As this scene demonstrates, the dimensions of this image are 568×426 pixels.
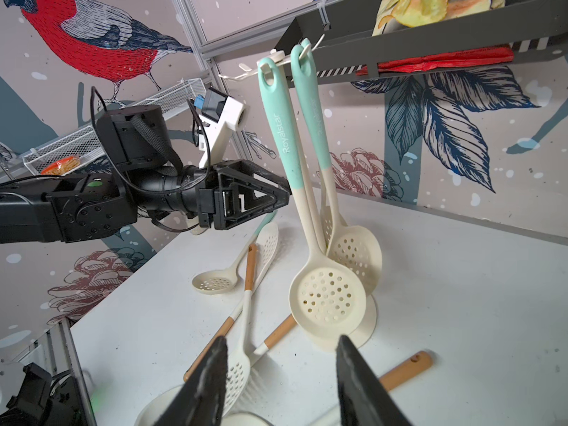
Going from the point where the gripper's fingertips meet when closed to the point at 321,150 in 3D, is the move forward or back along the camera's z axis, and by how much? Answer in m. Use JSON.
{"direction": "forward", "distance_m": 0.144}

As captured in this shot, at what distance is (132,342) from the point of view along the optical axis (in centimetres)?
53.6

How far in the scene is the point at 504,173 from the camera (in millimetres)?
480

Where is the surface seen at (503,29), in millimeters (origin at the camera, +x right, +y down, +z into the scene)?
(226, -176, 250)

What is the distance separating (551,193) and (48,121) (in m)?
1.068

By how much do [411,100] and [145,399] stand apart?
76.1cm

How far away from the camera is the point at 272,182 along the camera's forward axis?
338 millimetres

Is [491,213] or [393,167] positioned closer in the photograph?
[491,213]

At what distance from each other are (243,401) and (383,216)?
0.467m

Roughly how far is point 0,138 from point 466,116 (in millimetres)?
971

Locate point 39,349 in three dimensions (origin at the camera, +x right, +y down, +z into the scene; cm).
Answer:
(-62.2, 32.4, 59.4)

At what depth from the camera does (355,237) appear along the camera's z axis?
13.26 inches

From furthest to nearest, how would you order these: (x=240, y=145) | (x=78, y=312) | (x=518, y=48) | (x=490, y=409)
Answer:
(x=240, y=145)
(x=78, y=312)
(x=490, y=409)
(x=518, y=48)

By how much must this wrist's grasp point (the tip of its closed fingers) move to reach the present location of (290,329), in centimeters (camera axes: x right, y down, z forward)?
(1.4, 15.7, 36.0)

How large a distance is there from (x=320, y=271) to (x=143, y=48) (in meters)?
0.744

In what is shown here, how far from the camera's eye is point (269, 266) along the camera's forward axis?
0.581 m

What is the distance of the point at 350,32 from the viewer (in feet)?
1.481

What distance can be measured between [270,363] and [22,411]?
1.268 ft

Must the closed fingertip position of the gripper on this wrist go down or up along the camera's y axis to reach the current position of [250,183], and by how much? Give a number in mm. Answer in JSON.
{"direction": "up", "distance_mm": 81}

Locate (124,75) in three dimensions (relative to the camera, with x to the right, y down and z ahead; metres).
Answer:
(-0.436, -0.349, 0.635)

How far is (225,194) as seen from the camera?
0.271 meters

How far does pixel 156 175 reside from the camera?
296 mm

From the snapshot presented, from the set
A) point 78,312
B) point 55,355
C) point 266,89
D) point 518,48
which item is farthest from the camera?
point 78,312

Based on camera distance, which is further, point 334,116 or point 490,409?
point 334,116

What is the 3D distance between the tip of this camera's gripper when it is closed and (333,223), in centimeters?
21.3

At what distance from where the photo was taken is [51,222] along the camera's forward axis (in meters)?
0.253

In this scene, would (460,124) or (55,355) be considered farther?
(55,355)
